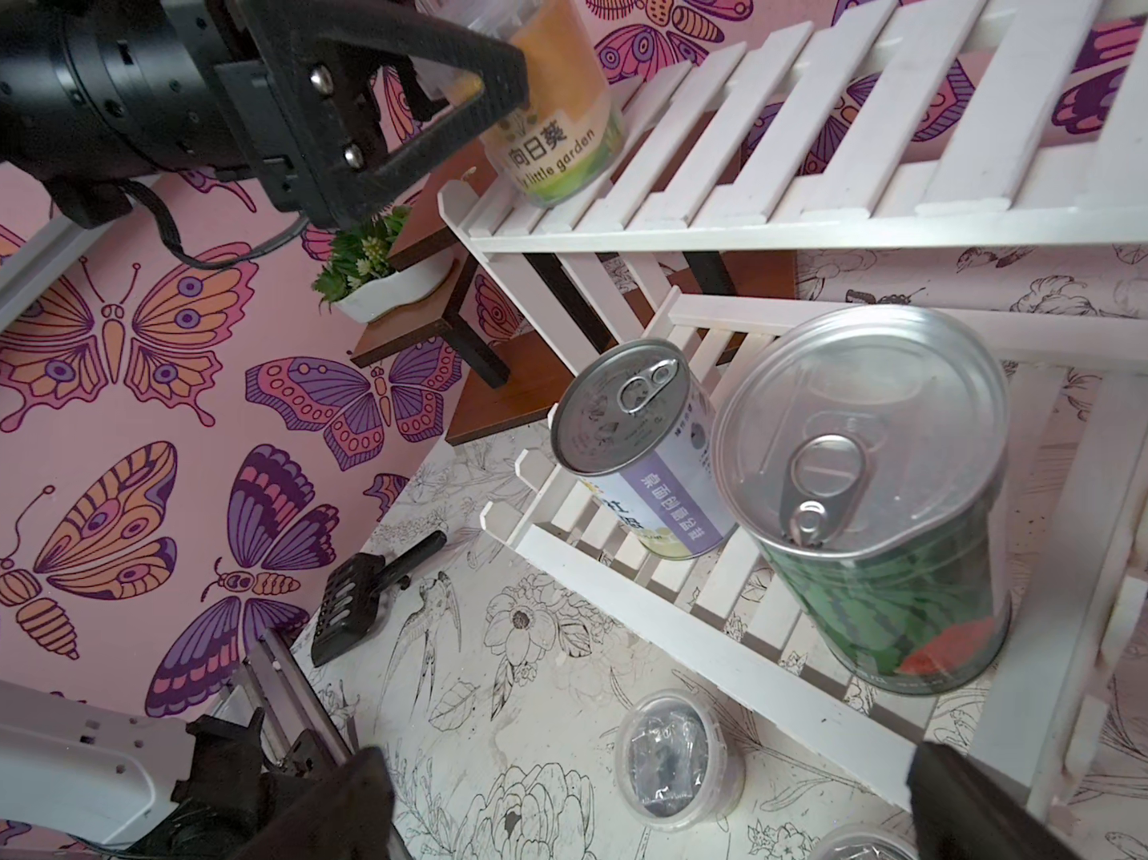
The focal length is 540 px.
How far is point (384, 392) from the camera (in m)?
0.76
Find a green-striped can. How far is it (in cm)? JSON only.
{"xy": [860, 428], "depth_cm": 14.3}
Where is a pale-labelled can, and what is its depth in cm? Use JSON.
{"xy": [630, 435], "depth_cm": 24.1}
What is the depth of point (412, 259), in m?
0.48
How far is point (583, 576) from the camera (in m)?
0.31
